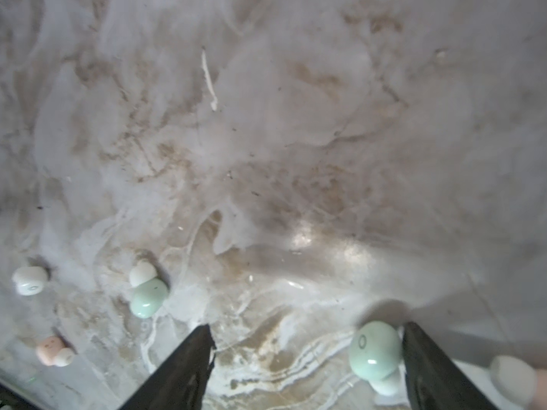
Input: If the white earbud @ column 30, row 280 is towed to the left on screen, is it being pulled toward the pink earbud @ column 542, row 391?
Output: no
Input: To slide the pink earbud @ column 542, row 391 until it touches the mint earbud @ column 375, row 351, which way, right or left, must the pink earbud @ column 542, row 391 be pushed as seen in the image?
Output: left
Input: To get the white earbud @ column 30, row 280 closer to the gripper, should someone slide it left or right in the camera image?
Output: right
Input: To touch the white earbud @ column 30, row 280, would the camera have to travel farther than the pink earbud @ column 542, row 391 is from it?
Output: yes
